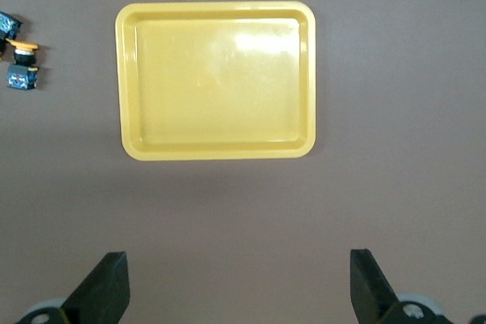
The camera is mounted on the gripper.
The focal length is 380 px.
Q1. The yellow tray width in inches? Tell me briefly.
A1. 12.9 inches, roughly.

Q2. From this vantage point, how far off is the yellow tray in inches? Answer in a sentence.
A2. The camera is 26.3 inches from the yellow tray.

